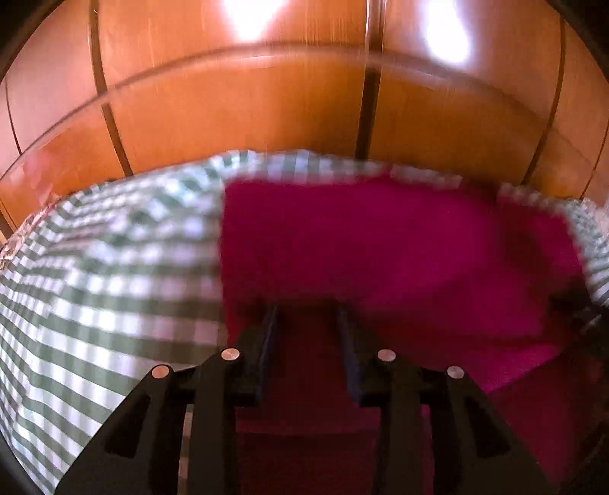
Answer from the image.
<question>Figure out the depth difference between the point at (167, 222) and the closer garment at (380, 243)
Give it in centimeters. Digits only. Write null for anything that's not in the picture.</question>
<answer>3.3</answer>
<question>Where in the image do you see a checked cloth, and how far from the camera (in centimeters)? Write null for anything that's not in the picture.</question>
<answer>(106, 274), 15.4 cm</answer>
